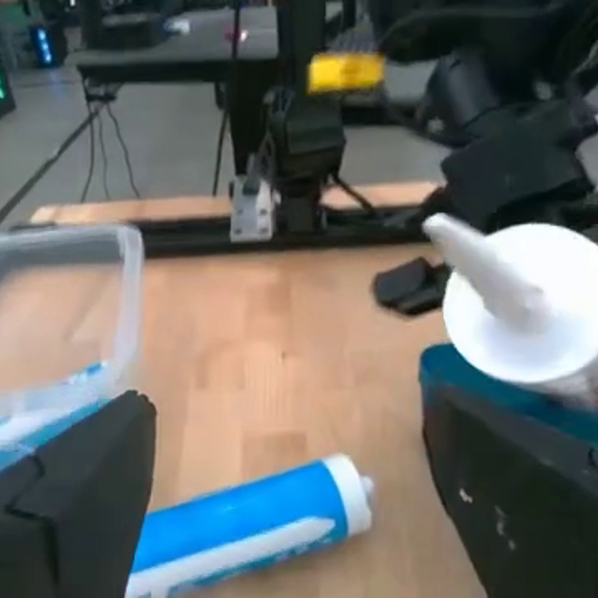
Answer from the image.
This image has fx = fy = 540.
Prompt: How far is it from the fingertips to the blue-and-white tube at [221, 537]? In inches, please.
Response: 8.7 inches

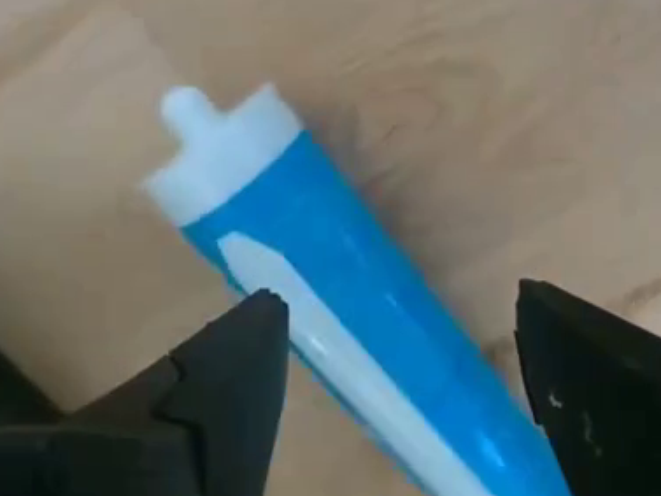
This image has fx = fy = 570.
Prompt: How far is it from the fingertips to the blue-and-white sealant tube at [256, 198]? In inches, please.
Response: 2.5 inches

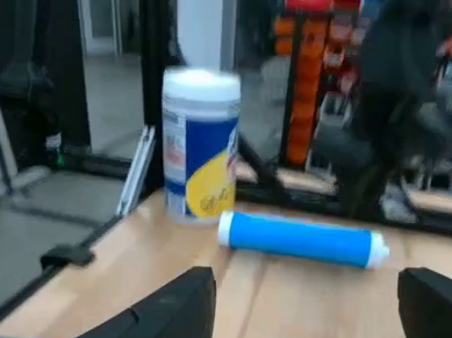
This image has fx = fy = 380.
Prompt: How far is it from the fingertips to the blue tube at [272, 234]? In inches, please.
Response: 15.0 inches

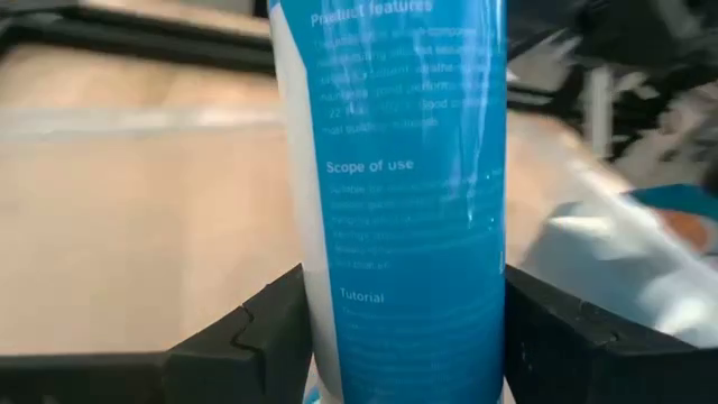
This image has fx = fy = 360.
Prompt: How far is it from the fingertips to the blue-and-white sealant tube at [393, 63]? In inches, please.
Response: 2.5 inches

